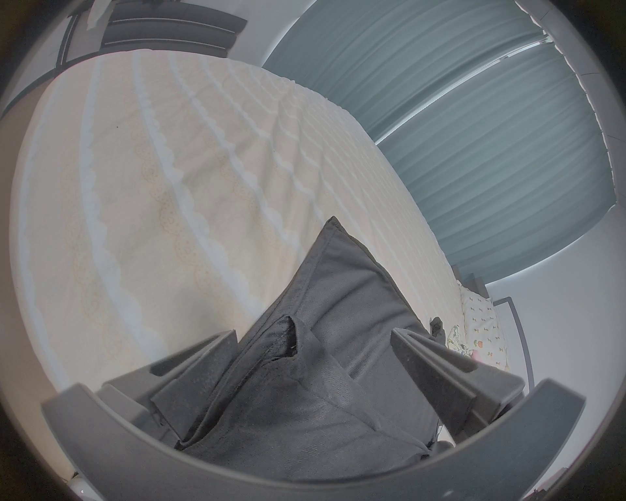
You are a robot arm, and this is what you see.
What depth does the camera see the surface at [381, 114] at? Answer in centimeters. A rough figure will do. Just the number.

111

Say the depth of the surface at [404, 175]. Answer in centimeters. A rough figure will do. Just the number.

128

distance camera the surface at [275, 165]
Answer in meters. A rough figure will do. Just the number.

0.22

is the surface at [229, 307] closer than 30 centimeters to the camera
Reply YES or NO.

YES

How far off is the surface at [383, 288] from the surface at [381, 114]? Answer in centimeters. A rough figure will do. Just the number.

153

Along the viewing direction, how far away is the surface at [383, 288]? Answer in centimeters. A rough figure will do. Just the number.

26

